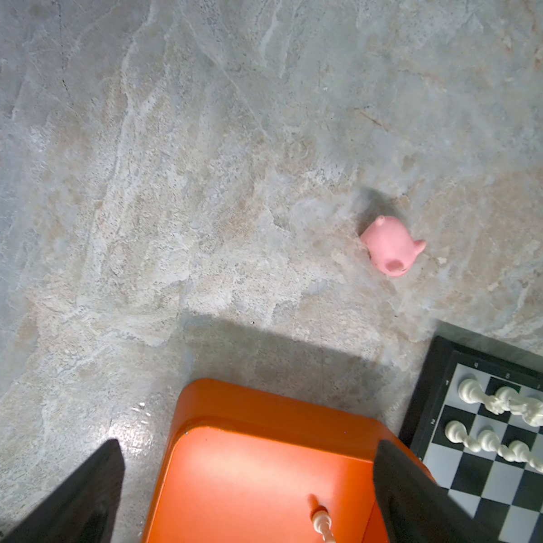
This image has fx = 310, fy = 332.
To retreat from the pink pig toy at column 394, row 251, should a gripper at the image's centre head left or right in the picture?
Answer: left
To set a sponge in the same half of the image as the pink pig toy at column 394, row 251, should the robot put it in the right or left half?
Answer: right
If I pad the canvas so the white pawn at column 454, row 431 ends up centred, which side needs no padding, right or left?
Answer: left
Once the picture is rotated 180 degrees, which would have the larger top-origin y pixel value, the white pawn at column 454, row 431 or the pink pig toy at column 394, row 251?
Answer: the pink pig toy
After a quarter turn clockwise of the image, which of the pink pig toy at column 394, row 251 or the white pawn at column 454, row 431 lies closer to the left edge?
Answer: the white pawn
